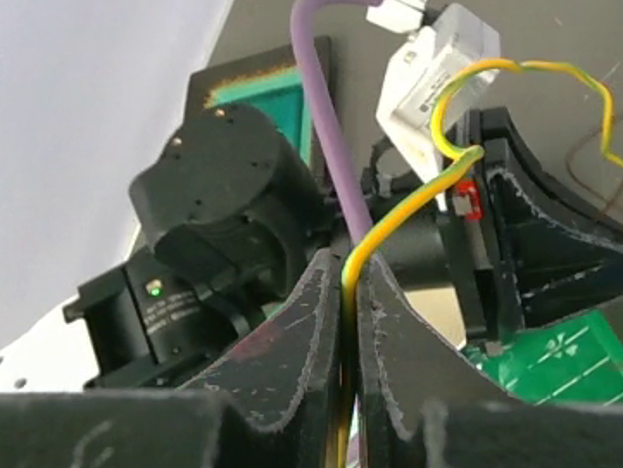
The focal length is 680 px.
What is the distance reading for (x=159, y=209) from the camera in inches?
11.07

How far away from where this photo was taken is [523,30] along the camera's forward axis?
0.572 metres

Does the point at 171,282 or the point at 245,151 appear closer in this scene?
the point at 245,151

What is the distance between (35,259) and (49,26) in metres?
0.282

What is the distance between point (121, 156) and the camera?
889mm

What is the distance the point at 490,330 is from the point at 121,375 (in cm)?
17.1

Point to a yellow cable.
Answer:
[415, 201]

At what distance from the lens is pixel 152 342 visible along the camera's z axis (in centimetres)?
32.4

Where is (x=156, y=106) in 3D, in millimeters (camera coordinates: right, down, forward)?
(-203, -169, 898)

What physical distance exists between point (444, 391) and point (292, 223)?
8.48 inches

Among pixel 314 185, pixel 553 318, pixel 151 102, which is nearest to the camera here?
pixel 314 185

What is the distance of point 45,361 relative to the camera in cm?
34.0

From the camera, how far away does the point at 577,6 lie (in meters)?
0.544

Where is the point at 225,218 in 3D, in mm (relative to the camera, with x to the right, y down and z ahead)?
(-33, -7, 270)

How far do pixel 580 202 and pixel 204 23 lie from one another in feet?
2.288

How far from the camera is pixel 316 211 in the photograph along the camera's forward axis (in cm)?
30.2

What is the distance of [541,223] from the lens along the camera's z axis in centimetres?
29.5

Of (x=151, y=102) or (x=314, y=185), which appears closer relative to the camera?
(x=314, y=185)
